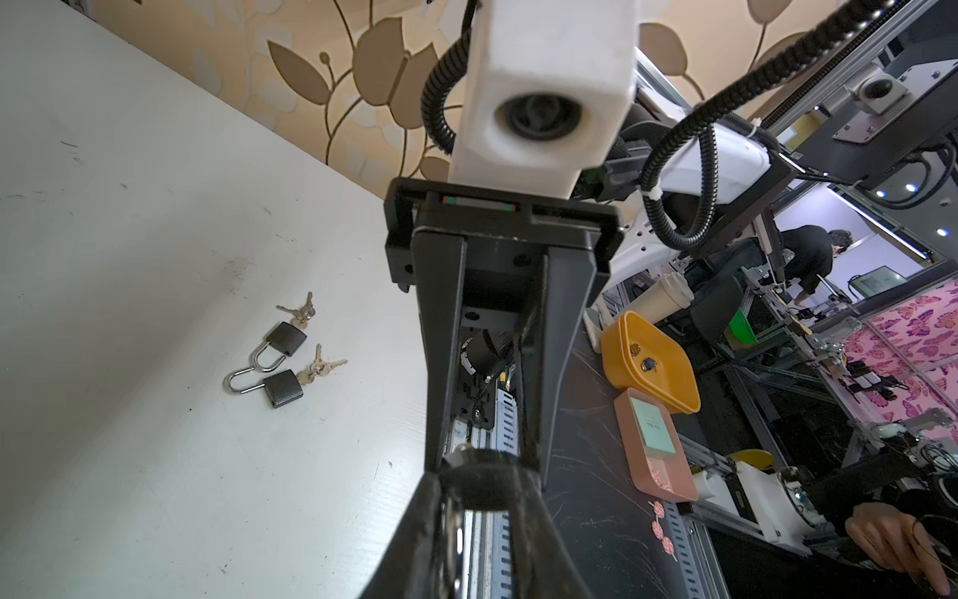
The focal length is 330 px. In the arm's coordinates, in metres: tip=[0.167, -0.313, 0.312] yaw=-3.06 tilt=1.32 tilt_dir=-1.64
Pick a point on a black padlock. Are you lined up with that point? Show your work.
Black padlock: at (284, 338)
Where the gripper would land if lowered straight down: (460, 501)
Offset right in the image ~ -0.086 m
Offset up in the image ~ 0.217 m
Image right, in the arm's axes = (cos(yaw), sin(yaw)) = (cos(-3.06), sin(-3.06)) = (-0.997, -0.082)
Image up, in the arm's axes = (-sin(yaw), cos(yaw)) = (0.082, -0.997)
Move = offset right * image right + offset up * image up = -0.086 * (-0.997, -0.082) + 0.217 * (0.082, -0.997) = (0.104, -0.209) m
Target = tip + move = (0.167, -0.313) + (0.104, -0.209) = (0.271, -0.522) m
Length of the move = sqrt(0.104**2 + (-0.209)**2) = 0.233 m
Lined up (within 0.02 m)? 0.233 >= 0.02, so no
